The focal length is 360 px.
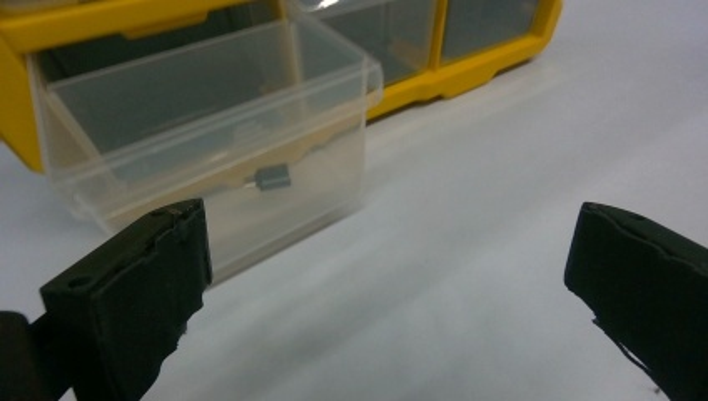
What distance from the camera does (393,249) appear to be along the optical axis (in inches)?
8.16

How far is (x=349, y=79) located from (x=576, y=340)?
0.520ft

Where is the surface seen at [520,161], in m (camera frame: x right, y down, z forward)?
(0.117, -0.028, 0.255)

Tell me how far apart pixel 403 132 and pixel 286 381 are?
0.191 meters

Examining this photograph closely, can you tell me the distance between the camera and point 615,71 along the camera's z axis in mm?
335

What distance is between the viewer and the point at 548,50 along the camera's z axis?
364 millimetres

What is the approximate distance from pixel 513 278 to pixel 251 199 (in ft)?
0.463

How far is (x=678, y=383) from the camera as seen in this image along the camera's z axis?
6.5cm

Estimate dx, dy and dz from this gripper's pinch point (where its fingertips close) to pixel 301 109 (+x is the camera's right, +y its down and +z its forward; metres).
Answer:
(-0.030, -0.043, 0.027)

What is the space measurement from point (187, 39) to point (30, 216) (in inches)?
6.37

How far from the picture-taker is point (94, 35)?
157 mm

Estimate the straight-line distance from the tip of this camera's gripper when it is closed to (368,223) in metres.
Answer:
0.108

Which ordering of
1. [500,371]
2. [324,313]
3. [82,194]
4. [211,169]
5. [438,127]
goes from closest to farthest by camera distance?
[82,194] < [211,169] < [500,371] < [324,313] < [438,127]

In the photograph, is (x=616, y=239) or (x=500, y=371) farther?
(x=500, y=371)

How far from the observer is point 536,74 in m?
0.335

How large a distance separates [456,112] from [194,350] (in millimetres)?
248

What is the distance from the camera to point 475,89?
320 millimetres

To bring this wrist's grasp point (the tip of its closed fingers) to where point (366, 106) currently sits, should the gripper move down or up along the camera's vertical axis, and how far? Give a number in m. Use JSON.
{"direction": "up", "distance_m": 0.049}

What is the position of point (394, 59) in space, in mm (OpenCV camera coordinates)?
(30, -105, 268)

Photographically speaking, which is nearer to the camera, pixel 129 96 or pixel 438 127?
pixel 129 96

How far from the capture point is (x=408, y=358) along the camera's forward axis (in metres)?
0.167

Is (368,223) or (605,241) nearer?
(605,241)

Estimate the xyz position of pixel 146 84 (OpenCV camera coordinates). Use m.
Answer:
(-0.103, -0.058, 0.179)

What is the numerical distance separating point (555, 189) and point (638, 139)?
3.73 inches

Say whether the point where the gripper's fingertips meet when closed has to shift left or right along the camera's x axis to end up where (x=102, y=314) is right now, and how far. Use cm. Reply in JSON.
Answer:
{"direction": "left", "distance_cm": 4.8}

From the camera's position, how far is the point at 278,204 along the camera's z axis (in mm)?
174

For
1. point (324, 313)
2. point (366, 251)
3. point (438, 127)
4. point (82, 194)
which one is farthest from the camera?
point (438, 127)
